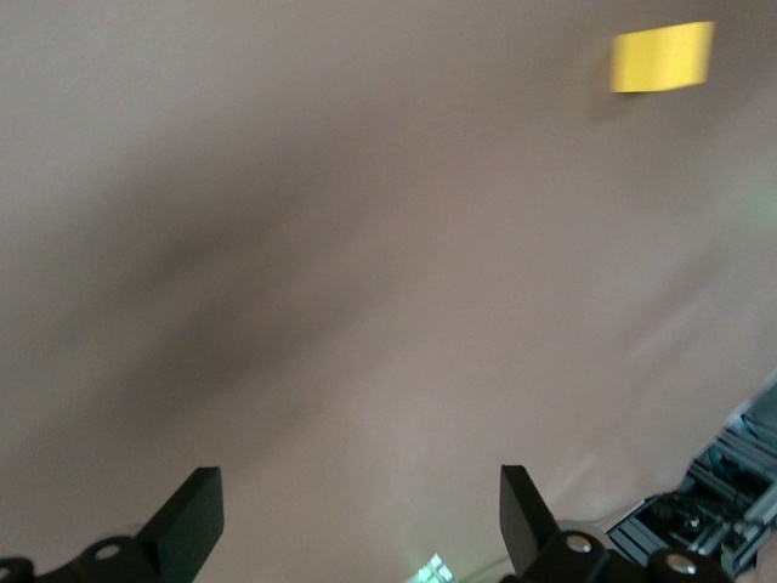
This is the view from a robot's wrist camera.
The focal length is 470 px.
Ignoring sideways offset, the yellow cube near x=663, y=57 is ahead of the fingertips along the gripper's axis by 25.5 cm.
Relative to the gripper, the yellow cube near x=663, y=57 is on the right.
